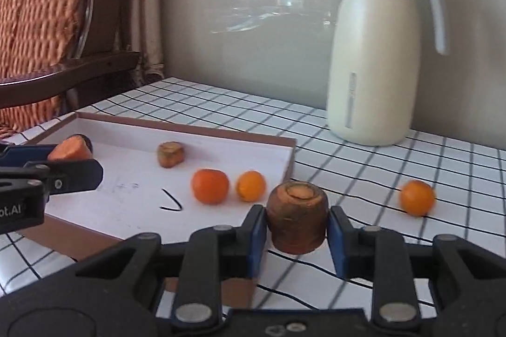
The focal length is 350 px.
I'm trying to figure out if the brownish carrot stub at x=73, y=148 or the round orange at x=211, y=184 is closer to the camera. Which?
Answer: The brownish carrot stub, by the look of it.
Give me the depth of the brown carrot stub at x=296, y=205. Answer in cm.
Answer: Depth: 12.9 cm.
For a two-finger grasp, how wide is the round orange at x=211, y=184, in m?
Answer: Approximately 0.039 m.
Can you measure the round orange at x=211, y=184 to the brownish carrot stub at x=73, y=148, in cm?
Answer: Close to 17.5 cm.
